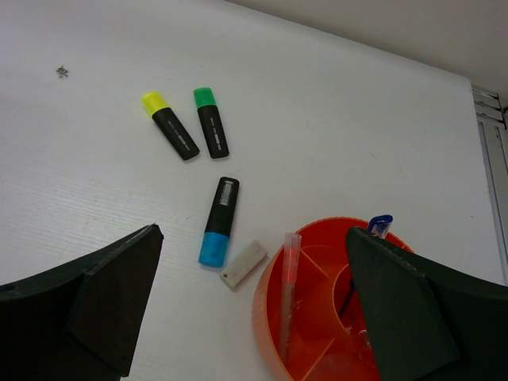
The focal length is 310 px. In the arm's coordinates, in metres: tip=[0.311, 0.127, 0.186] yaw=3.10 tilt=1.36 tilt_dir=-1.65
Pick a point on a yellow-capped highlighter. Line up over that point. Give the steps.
Yellow-capped highlighter: at (157, 109)
Spot straight below the gripper: (222, 300)
Error right in the image ≈ -0.093 m
Error up in the image ≈ 0.221 m
Image right, in the arm's axes = (cos(yaw), sin(yaw)) = (cos(3.10), sin(3.10)) = (-0.999, 0.042)
Image up, in the arm's axes = (-sin(yaw), cos(yaw)) = (-0.042, -0.999)
Move = error right * image right + error up * image up = -0.093 * (-0.999, 0.042) + 0.221 * (-0.042, -0.999) = (0.084, -0.225) m
New position = tip + move = (0.311, 0.127) + (0.084, -0.225) = (0.395, -0.098) m
Length of the move = sqrt(0.084^2 + (-0.225)^2) = 0.240 m
Lined up to begin with (within 0.02 m)? 0.240 >= 0.02, so no
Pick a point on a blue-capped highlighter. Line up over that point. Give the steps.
Blue-capped highlighter: at (217, 230)
Spot straight below the gripper: (222, 300)
Error right in the image ≈ -0.009 m
Error up in the image ≈ 0.067 m
Image right, in the arm's axes = (cos(yaw), sin(yaw)) = (cos(3.10), sin(3.10)) = (-0.999, 0.042)
Image up, in the arm's axes = (-sin(yaw), cos(yaw)) = (-0.042, -0.999)
Move = error right * image right + error up * image up = -0.009 * (-0.999, 0.042) + 0.067 * (-0.042, -0.999) = (0.006, -0.067) m
New position = tip + move = (0.311, 0.127) + (0.006, -0.067) = (0.317, 0.060) m
Length of the move = sqrt(0.006^2 + (-0.067)^2) = 0.067 m
Lined up to begin with (within 0.02 m)? 0.067 >= 0.02, so no
